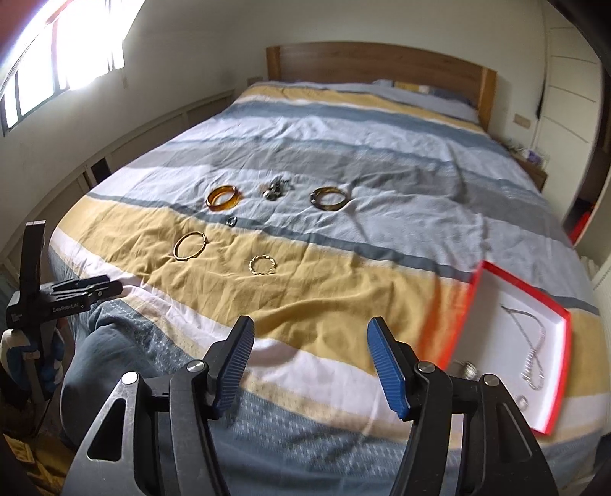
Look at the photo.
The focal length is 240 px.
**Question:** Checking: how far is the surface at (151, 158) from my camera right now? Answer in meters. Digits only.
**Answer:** 0.741

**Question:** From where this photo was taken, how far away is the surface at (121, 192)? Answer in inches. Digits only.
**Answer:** 22.0

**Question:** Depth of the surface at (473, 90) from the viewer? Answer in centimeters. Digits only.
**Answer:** 107.7

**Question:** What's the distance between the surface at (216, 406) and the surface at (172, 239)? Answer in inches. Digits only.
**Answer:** 16.5

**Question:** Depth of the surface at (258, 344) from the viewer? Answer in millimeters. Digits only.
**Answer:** 260

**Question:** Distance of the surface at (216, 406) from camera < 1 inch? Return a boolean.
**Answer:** false

